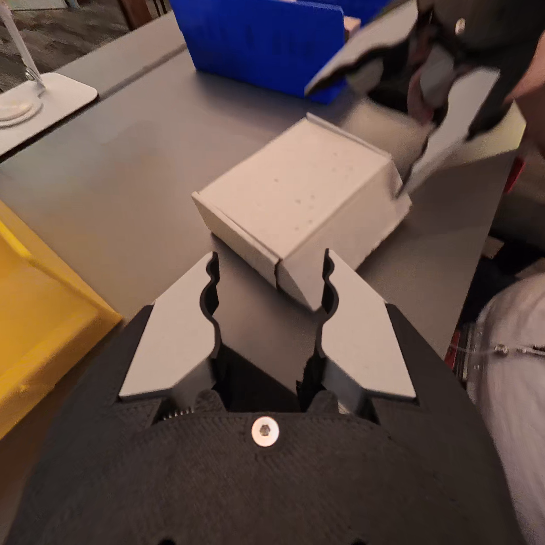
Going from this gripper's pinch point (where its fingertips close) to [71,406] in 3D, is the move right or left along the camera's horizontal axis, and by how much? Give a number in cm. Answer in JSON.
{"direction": "left", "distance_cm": 5.1}

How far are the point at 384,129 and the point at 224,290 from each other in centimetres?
30.5

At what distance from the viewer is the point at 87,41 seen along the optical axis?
2224 millimetres

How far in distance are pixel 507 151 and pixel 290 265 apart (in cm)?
32.6

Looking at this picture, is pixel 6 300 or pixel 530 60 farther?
pixel 6 300

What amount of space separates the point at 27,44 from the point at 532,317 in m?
4.132

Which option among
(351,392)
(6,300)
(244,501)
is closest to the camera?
(244,501)

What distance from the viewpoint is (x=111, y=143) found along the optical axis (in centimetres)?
32.9

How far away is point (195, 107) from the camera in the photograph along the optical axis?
35.9 centimetres

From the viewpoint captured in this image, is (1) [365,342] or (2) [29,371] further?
(2) [29,371]

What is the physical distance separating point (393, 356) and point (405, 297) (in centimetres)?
15.8

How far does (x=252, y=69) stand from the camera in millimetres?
356

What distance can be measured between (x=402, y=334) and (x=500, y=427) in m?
0.236

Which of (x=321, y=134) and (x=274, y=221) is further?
(x=321, y=134)

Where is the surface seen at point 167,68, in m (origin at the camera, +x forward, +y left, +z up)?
(0.421, 0.194, 0.376)

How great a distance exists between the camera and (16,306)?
0.720 ft

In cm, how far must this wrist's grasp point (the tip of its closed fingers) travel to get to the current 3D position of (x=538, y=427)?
25.6

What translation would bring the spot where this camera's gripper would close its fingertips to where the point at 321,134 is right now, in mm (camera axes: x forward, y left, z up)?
(77, -50, 125)

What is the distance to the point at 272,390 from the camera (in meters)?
0.176

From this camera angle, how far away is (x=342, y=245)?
19.3 cm

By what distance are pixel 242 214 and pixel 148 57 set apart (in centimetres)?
50.1

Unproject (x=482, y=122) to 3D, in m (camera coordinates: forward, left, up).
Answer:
(0.173, -0.159, 0.114)

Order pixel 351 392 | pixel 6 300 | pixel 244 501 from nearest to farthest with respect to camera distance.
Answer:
pixel 244 501, pixel 351 392, pixel 6 300

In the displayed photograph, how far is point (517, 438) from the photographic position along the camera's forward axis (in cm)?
19.2

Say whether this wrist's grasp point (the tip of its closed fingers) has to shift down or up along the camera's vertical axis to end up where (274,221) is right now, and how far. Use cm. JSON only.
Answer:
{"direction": "up", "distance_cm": 2.7}

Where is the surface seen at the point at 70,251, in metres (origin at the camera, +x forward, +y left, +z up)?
(0.248, 0.218, 0.023)

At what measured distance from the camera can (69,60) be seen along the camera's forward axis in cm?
207.4
